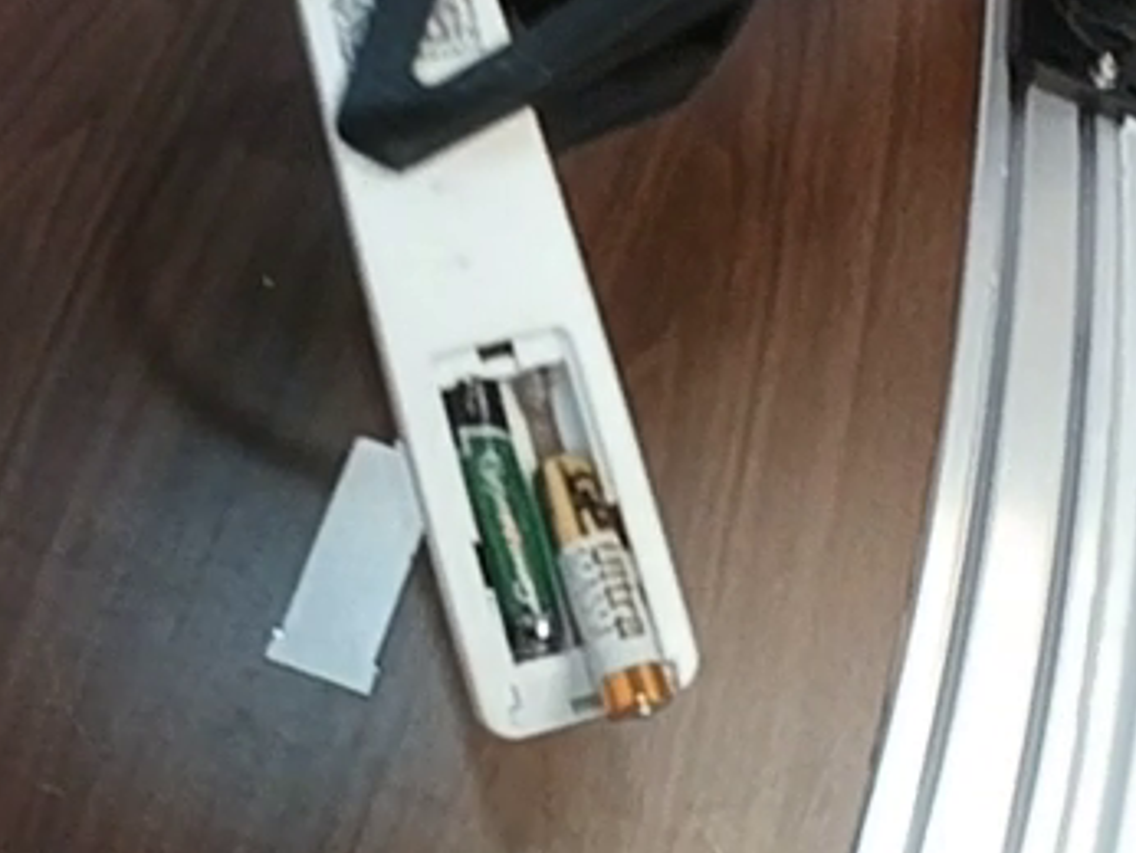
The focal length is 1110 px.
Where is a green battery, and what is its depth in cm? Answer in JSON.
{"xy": [507, 510], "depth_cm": 17.1}
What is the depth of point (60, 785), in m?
0.242
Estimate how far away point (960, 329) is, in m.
0.318
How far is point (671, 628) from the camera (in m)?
0.166
